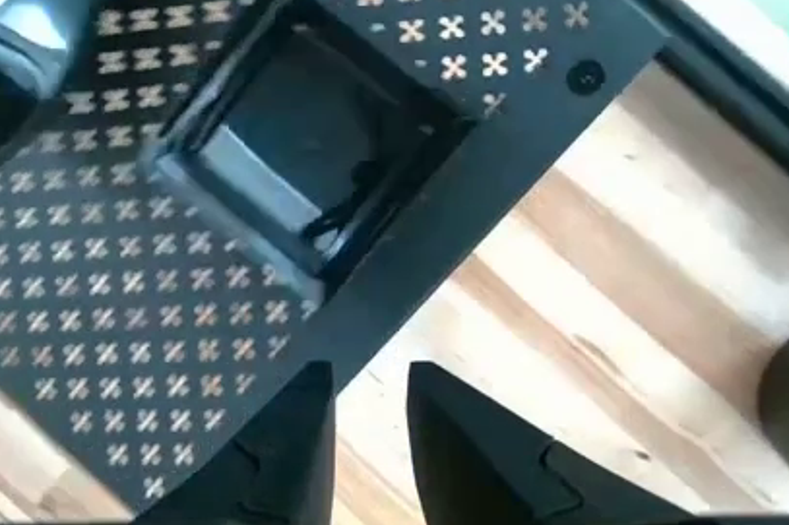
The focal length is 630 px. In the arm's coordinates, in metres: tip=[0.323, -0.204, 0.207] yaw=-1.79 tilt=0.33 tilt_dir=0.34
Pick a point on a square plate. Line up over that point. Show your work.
Square plate: pixel (303, 138)
Going straight down, the gripper lands at: (401, 318)
Offset right in the image ≈ -0.027 m
Offset up in the image ≈ 0.050 m
Image right, in the arm's axes = (cos(yaw), sin(yaw)) = (cos(-1.79), sin(-1.79)) = (-0.217, -0.976)
Image up, in the arm's axes = (-sin(yaw), cos(yaw)) = (0.976, -0.217)
Move = offset right * image right + offset up * image up = -0.027 * (-0.217, -0.976) + 0.050 * (0.976, -0.217) = (0.055, 0.016) m
Goal = tip + move = (0.323, -0.204) + (0.055, 0.016) = (0.378, -0.188) m
Distance to move = sqrt(0.055^2 + 0.016^2) = 0.057 m
Lined up before moving (within 0.02 m)? 0.057 >= 0.02, so no
